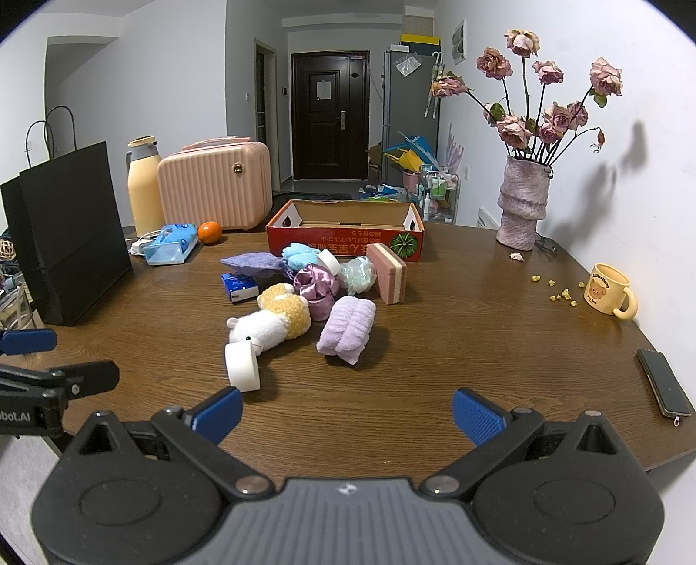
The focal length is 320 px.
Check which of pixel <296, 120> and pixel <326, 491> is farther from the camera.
Pixel <296, 120>
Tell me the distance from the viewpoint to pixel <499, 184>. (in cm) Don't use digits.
One hundred forty centimetres
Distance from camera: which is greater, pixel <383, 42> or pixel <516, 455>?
Pixel <383, 42>
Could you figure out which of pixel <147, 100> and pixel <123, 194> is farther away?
Pixel <123, 194>
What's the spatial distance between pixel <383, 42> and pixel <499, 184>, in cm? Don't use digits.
Three hundred ninety-seven centimetres
